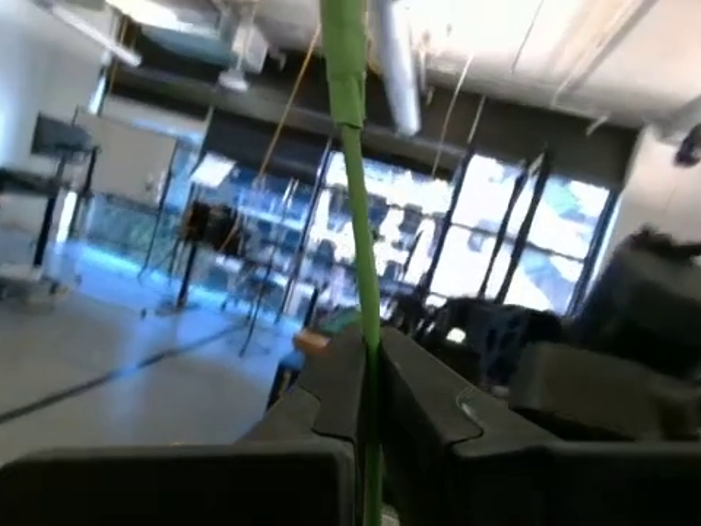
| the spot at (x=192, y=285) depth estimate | 4.5 metres |
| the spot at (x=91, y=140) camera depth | 3.4 metres |
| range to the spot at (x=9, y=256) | 3.6 metres |
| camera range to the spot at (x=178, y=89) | 4.8 metres |
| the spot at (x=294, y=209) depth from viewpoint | 4.6 metres |
